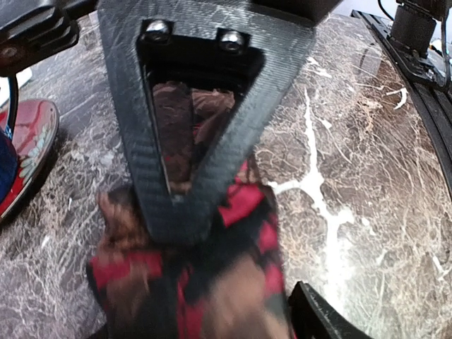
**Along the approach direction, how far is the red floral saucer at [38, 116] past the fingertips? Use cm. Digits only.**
11.5

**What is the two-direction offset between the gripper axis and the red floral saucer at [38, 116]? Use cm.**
left by 16.8, up by 6.1

